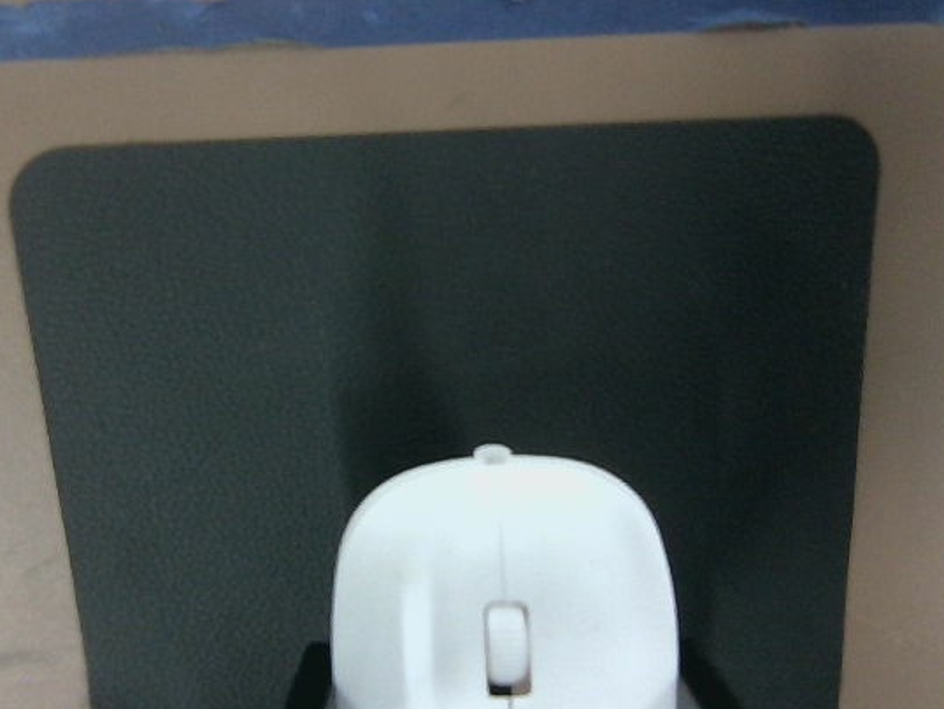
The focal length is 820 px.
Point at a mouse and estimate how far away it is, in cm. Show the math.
Location: (502, 615)
Edges: (332, 626), (676, 626)
Size in the image = 676 - 332 = 344 px
Real size ~ 5.6 cm
Depth = focal length * real size / size in the image = 820 * 5.6 / 344 = 13.3 cm
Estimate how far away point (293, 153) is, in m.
0.152
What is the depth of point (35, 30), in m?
0.143
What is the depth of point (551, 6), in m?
0.149
